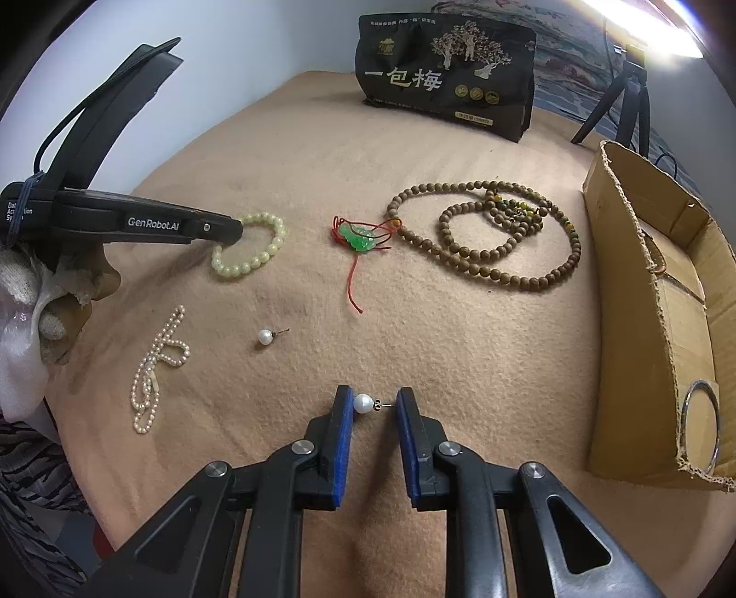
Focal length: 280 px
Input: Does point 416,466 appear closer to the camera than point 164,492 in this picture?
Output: Yes.
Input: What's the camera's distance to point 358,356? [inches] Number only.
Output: 5.5
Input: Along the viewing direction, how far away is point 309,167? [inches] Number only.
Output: 9.2
